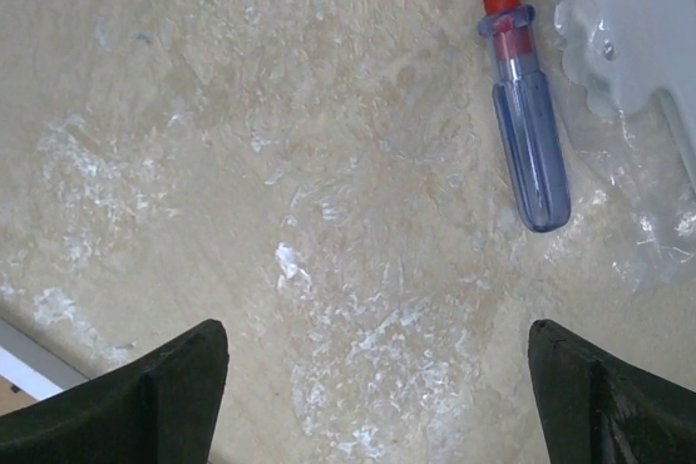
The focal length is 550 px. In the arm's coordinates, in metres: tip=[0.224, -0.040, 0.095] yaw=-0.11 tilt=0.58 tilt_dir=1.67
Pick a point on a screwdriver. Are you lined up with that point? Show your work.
Screwdriver: pixel (523, 89)
Going straight down, the gripper lands at: (409, 241)
Error right in the image ≈ 0.041 m
Error up in the image ≈ 0.062 m
Image right, in the arm's axes = (cos(yaw), sin(yaw)) = (cos(-0.11), sin(-0.11)) = (0.994, -0.110)
Image up, in the arm's axes = (-sin(yaw), cos(yaw)) = (0.110, 0.994)
Move = error right × image right + error up × image up = 0.041 × (0.994, -0.110) + 0.062 × (0.110, 0.994) = (0.048, 0.057) m
Target = tip + move = (0.224, -0.040) + (0.048, 0.057) = (0.272, 0.017) m
Distance to move = √(0.048² + 0.057²) = 0.075 m
Lined up (within 0.02 m)? 0.075 ≥ 0.02, so no
